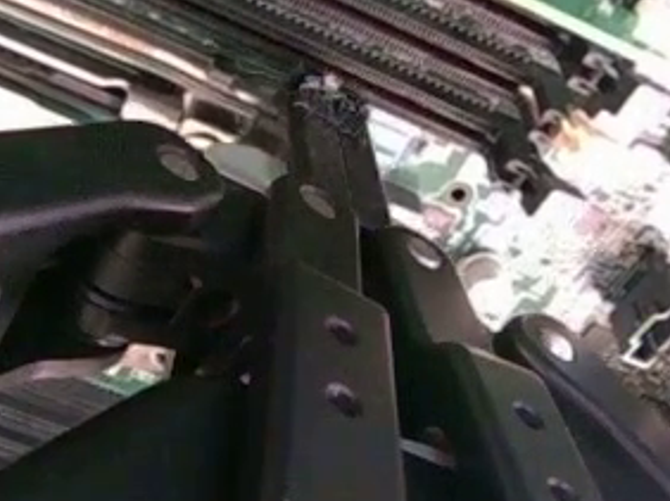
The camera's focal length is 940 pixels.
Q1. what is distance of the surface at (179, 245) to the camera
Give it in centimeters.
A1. Roughly 10.8 centimeters.

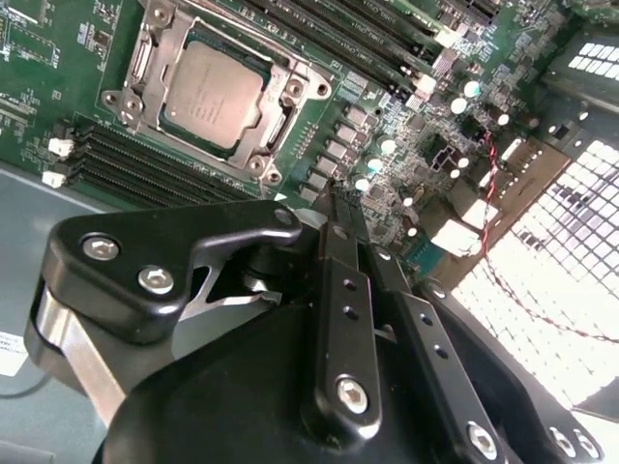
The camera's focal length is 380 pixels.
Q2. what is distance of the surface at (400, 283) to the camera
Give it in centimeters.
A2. Roughly 11.1 centimeters.

